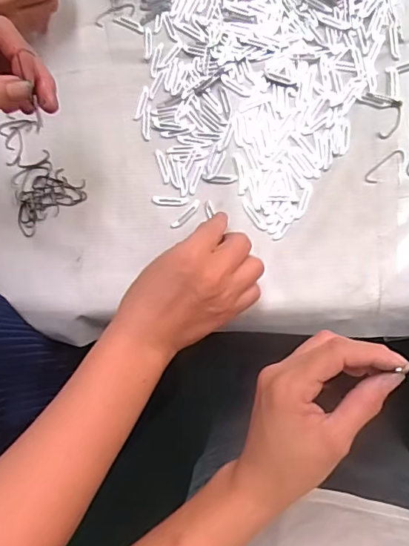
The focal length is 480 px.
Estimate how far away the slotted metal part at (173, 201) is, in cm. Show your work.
Endpoints: (151, 200), (189, 202)
True size ≈ 3.5 cm
Size in pixels = sqrt((189 - 151)^2 + (202 - 200)^2) = 38 px
Distance = focal length * true size / size in pixels = 480 * 3.5 / 38 = 44.2 cm
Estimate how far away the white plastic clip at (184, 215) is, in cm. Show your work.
Endpoints: (199, 200), (173, 228)
True size ≈ 3.7 cm
Size in pixels = sqrt((199 - 173)^2 + (228 - 200)^2) = 38 px
Distance = focal length * true size / size in pixels = 480 * 3.7 / 38 = 46.7 cm
